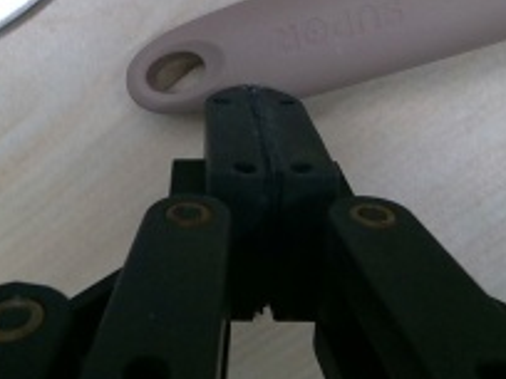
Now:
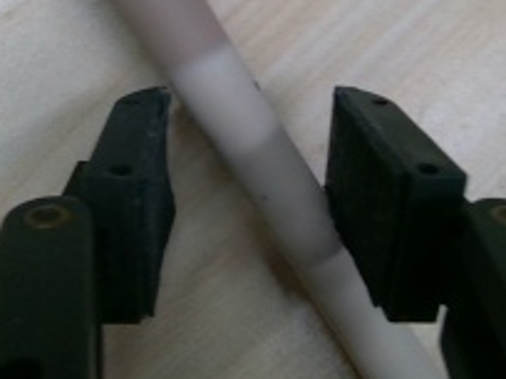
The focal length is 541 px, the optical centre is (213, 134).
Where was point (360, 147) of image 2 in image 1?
on the gripper
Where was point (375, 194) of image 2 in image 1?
on the gripper
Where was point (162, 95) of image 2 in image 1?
on the gripper
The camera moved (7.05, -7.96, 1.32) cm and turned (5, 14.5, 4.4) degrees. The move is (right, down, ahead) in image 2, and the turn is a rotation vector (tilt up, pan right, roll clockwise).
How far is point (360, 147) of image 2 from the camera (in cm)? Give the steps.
Same point in image 1: it moves with the camera, so can't triangulate
Depth ≈ 8.7 cm
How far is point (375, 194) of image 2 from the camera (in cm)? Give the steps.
Same point in image 1: it moves with the camera, so can't triangulate
Depth ≈ 8.1 cm
